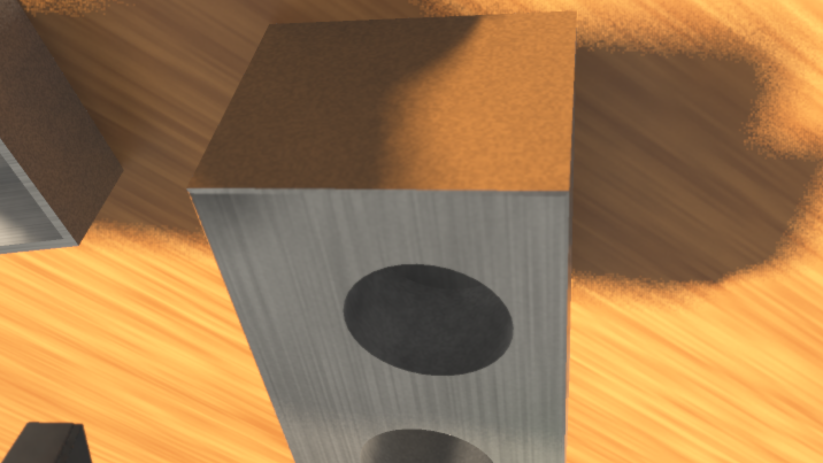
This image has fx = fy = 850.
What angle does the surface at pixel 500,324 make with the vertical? ~0°.
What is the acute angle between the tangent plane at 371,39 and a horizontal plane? ~90°.
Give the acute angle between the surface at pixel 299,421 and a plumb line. ~90°.
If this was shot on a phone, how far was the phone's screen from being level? ~45°.
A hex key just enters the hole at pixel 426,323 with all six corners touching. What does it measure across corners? ~3 centimeters.
